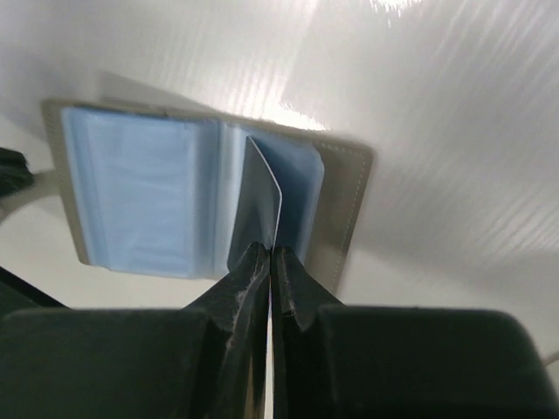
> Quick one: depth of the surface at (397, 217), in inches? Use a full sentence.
The surface at (397, 217) has a depth from the camera of 6.5 inches.
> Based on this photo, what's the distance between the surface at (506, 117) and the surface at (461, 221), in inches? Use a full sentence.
A straight line from the surface at (506, 117) to the surface at (461, 221) would be 1.9 inches long.
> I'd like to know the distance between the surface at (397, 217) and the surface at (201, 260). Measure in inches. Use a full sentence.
The distance of the surface at (397, 217) from the surface at (201, 260) is about 4.4 inches.
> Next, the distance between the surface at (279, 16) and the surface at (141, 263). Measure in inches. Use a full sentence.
Measured point to point, the surface at (279, 16) and the surface at (141, 263) are 5.8 inches apart.
